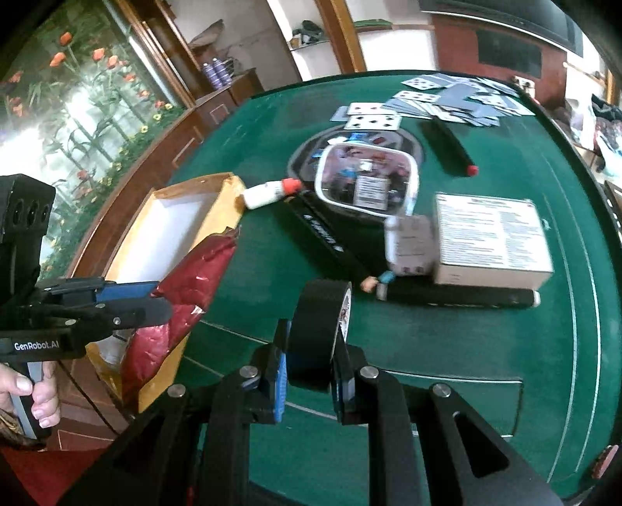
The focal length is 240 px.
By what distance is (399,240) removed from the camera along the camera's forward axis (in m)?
0.183

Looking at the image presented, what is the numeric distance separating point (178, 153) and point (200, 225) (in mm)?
1100

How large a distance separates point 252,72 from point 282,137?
1.493m

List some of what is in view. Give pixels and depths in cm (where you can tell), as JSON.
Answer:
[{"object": "clear case", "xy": [367, 179]}, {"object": "black marker", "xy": [331, 234], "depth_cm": 22.2}, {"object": "white carton", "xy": [490, 241], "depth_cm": 13.8}, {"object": "glue bottle", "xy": [270, 193], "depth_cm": 27.7}, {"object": "charger", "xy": [410, 245], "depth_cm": 17.8}]

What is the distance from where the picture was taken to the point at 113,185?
2.563ft

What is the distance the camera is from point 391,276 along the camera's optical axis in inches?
7.28

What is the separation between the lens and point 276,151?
0.368 meters

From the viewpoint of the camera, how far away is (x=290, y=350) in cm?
9.2

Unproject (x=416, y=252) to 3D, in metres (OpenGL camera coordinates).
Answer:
(0.084, 0.009, -0.174)

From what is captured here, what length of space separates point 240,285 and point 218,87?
155.3 cm

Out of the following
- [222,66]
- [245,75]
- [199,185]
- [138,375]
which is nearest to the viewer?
[138,375]

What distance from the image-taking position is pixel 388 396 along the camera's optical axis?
6.5 centimetres

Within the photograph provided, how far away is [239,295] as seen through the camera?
0.784 ft

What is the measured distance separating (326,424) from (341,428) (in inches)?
0.47

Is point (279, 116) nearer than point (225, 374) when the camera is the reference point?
No

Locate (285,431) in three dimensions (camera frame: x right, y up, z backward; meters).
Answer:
(-0.019, -0.134, -0.157)

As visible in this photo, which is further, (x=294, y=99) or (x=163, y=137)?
(x=163, y=137)

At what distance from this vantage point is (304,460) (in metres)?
0.139
